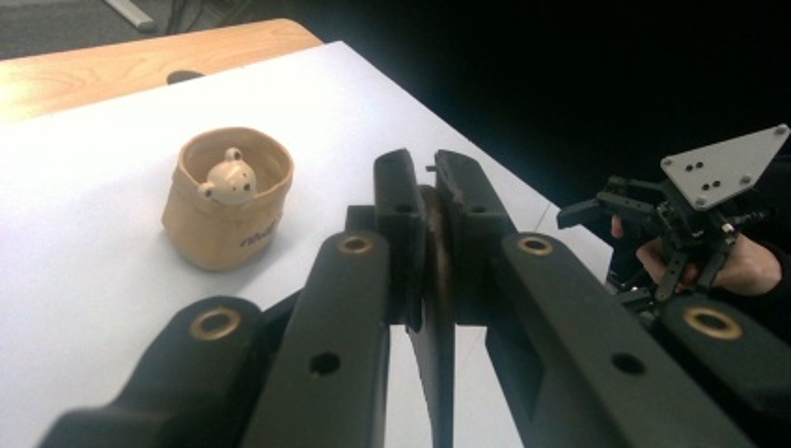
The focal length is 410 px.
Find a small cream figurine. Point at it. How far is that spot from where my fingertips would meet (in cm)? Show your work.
Where the fingertips would meet: pixel (413, 206), depth ~ 10.8 cm
Small cream figurine: pixel (228, 185), depth ~ 23.7 cm
Forward = object depth - fingertip depth = 23.7 - 10.8 = 12.9 cm
Right of the fingertips ~ -10.2 cm
Down from the fingertips ~ -1.8 cm
Straight-line distance = sqrt(forward**2 + right**2 + down**2) = sqrt(12.9**2 + (-10.2)**2 + (-1.8)**2) = 16.5 cm
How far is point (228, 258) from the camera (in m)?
0.29
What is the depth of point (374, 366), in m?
0.06
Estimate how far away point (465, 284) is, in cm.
8.9
